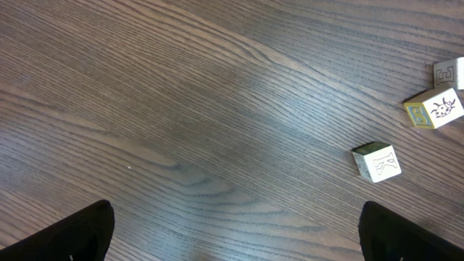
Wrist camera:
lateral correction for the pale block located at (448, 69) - Right
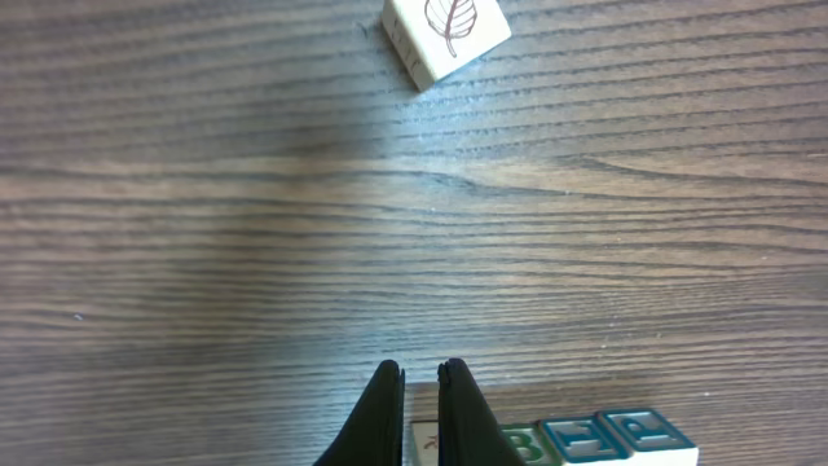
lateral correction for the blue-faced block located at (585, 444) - Right
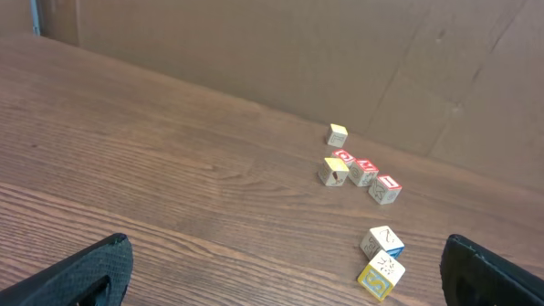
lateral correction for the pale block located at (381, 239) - Right
